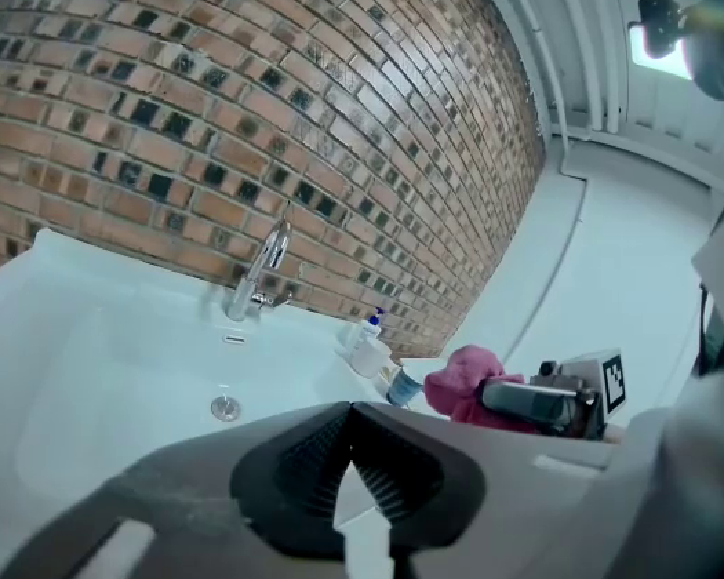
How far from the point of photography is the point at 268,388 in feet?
1.513

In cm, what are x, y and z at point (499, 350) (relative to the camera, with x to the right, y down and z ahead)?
(84.6, 36.6, 113.4)

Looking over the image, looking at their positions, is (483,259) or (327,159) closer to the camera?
(327,159)

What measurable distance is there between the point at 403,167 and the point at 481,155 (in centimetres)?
47.8

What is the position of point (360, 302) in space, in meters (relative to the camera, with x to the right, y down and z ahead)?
(-0.004, 0.047, 0.744)

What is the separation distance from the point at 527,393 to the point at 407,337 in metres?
0.913

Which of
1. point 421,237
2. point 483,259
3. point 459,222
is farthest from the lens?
point 483,259

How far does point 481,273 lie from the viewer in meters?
1.211

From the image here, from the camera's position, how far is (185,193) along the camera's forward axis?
1.054 feet

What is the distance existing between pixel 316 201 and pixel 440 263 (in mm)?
632

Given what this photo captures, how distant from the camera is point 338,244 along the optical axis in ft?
1.927

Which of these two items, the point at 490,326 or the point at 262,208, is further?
the point at 490,326

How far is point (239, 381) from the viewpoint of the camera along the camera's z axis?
414mm

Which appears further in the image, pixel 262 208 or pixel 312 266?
pixel 312 266

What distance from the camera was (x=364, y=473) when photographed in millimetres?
87

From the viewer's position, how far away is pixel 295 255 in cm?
53.1

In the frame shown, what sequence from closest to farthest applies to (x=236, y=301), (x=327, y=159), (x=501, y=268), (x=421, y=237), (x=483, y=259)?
(x=236, y=301)
(x=327, y=159)
(x=421, y=237)
(x=483, y=259)
(x=501, y=268)

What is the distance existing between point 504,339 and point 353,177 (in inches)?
49.03

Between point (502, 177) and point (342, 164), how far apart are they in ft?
3.044

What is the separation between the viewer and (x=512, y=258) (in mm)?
1245

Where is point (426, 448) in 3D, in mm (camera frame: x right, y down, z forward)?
(23, 53, 59)

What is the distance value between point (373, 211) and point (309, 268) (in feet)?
0.824

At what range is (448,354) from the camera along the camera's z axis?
1.343m
